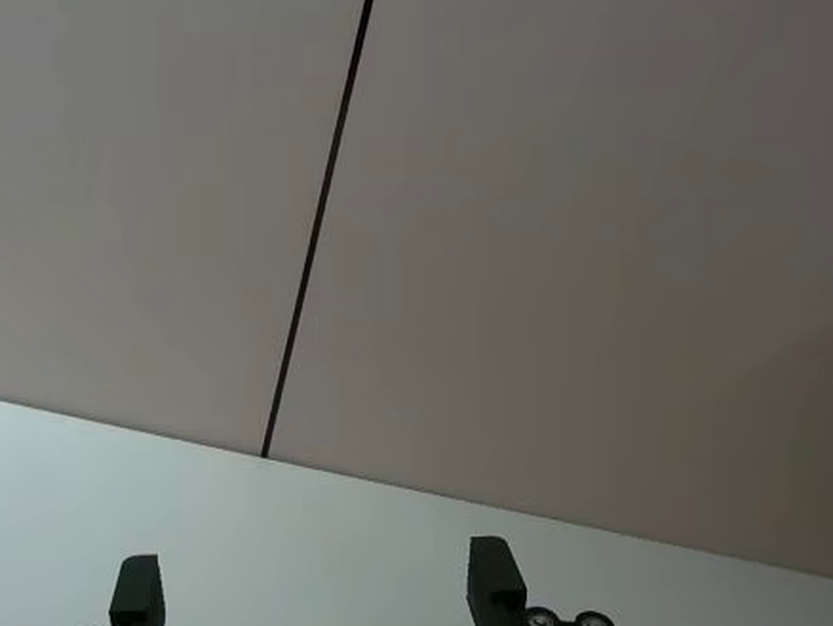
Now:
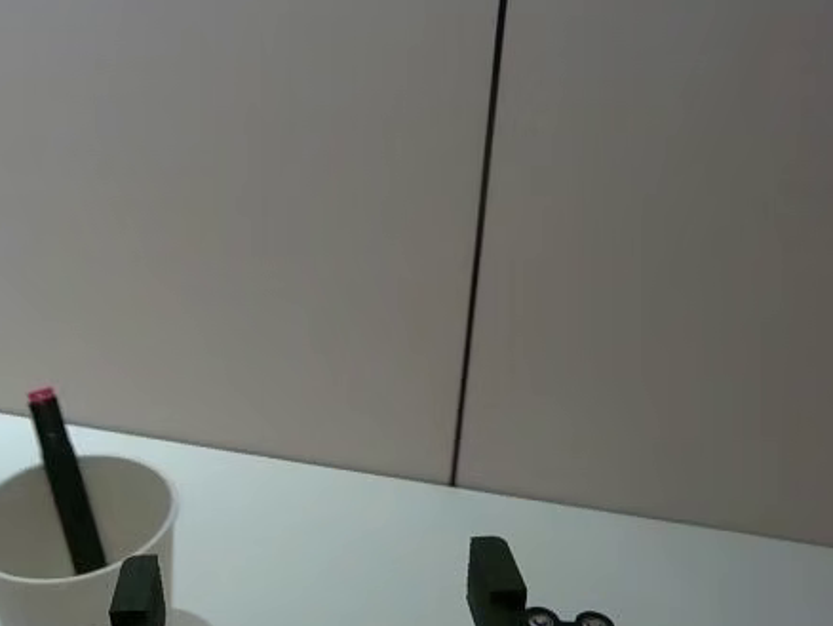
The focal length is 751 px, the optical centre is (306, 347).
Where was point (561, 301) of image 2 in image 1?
[392, 276]
